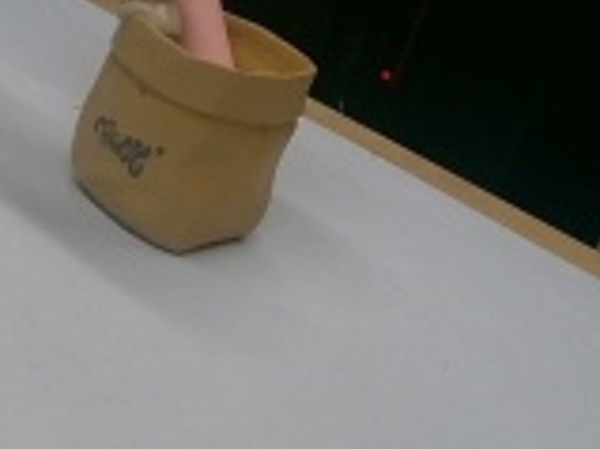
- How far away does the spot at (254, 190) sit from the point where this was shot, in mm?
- Close to 324 millimetres.
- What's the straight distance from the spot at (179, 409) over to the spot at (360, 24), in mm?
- Close to 1858 millimetres.
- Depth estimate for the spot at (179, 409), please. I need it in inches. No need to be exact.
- 9 inches.
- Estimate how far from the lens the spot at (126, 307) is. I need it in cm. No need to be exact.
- About 27 centimetres.
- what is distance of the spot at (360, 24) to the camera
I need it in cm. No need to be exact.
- I'd estimate 201 centimetres.
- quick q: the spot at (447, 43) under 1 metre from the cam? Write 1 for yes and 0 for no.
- 0
